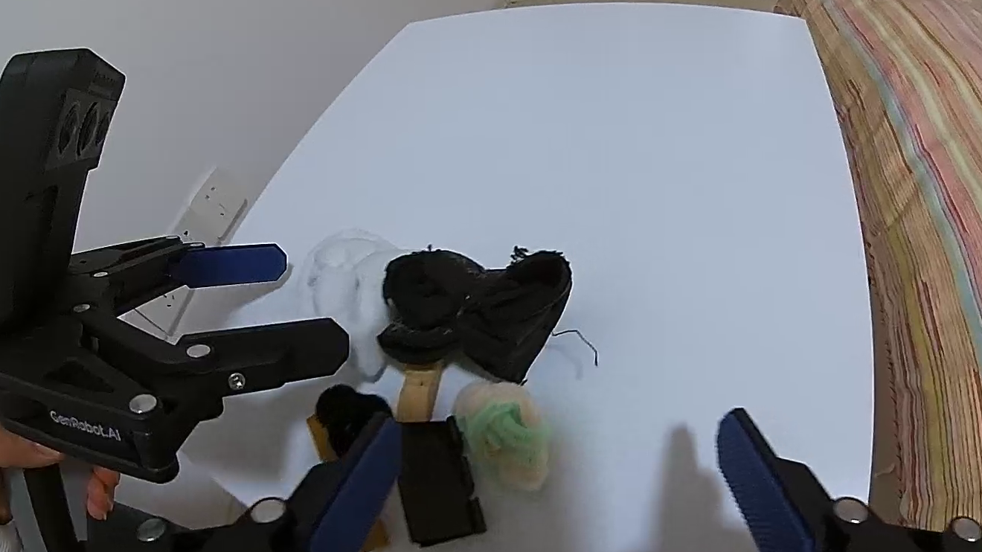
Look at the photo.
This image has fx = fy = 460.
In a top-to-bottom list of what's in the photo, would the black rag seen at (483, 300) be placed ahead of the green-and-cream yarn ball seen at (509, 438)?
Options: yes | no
yes

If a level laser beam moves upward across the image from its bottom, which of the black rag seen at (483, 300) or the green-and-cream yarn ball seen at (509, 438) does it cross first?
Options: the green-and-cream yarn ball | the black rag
the green-and-cream yarn ball

